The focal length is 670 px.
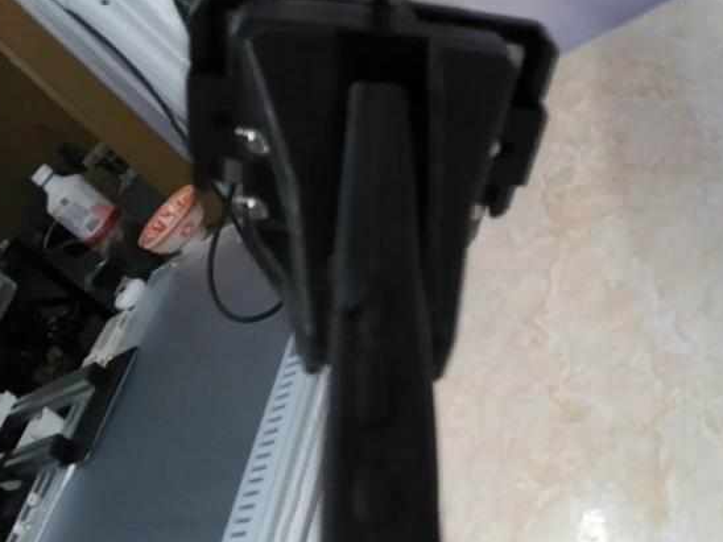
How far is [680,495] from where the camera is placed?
27.2 cm

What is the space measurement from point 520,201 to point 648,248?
0.443 feet

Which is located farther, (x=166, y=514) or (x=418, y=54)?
(x=166, y=514)

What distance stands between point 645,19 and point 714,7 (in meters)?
0.070

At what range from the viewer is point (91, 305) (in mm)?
3576

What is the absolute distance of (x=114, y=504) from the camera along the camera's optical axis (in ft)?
2.013

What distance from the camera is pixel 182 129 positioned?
2.563 feet

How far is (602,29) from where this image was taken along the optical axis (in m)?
0.593

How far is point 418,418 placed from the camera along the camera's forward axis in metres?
0.069

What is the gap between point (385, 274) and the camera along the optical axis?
0.085 metres

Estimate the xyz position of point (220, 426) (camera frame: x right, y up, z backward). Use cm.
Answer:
(-12.3, -13.6, -57.6)

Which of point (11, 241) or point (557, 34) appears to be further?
point (11, 241)

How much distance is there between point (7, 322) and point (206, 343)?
2723 millimetres

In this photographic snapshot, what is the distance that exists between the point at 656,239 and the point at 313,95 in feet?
0.983

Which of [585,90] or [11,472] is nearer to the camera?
[585,90]

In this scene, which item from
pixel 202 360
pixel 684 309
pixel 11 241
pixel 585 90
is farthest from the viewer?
pixel 11 241

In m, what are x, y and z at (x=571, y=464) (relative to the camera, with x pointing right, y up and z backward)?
(0.105, -0.097, -0.322)

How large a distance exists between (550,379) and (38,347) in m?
3.323

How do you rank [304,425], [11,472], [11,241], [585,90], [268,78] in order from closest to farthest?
[268,78] → [304,425] → [585,90] → [11,472] → [11,241]

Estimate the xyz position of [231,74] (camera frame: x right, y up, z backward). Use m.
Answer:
(-0.034, 0.051, -0.168)

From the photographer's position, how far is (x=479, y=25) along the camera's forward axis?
17.4 centimetres

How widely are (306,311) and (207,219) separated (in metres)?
0.855

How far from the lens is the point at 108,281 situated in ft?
11.858
